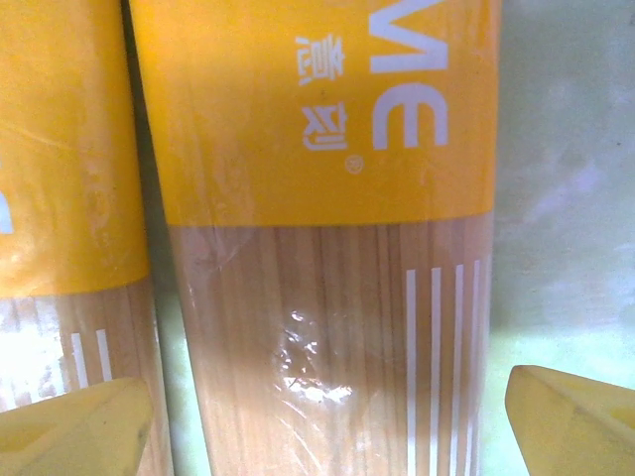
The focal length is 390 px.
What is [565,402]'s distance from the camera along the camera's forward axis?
72 millimetres

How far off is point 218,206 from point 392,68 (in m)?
0.047

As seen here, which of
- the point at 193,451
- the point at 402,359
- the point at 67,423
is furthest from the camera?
the point at 193,451

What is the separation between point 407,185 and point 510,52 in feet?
0.171

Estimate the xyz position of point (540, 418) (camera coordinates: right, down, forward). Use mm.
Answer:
(46, 38, 80)

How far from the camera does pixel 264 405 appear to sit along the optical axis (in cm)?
10.0

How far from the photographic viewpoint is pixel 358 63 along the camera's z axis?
0.075 meters

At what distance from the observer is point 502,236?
0.111m

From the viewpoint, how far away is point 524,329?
0.388 feet

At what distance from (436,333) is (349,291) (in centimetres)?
2.2

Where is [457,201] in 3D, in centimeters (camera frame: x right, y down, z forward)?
(2.9, -0.8, 8.2)

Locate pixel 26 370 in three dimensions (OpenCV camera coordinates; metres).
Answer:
(-0.073, 0.033, 0.095)

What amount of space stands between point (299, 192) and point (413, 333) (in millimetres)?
41

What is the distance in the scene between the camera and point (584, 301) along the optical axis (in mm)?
116

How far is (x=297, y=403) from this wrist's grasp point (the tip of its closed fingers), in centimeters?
1.0

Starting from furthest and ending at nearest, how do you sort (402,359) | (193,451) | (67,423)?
1. (193,451)
2. (402,359)
3. (67,423)

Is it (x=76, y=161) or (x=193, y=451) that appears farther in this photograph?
(x=193, y=451)

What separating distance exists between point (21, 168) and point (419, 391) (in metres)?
0.102

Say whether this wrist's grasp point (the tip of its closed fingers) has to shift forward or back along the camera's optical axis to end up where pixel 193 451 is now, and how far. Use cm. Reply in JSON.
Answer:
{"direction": "forward", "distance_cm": 3.9}

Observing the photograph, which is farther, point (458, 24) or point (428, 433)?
point (428, 433)

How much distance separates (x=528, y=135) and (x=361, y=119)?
0.055m

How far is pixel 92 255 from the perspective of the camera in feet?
0.302

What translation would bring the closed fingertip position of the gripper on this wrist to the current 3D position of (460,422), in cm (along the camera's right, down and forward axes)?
(3.4, 1.0, 0.4)

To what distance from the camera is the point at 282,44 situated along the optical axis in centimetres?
7.6

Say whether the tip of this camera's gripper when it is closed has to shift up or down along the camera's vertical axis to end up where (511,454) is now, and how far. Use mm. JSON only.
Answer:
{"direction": "down", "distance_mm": 37}

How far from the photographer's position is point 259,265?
0.090 metres
